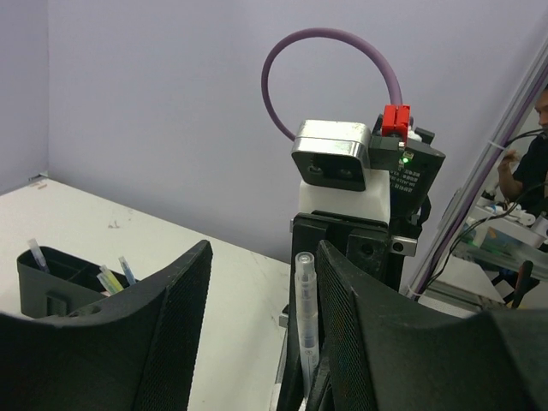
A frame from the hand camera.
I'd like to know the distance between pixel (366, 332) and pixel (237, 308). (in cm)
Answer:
62.9 centimeters
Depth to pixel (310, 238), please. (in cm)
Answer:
20.1 centimeters
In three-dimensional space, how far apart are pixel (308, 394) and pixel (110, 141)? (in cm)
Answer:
86.2 centimeters
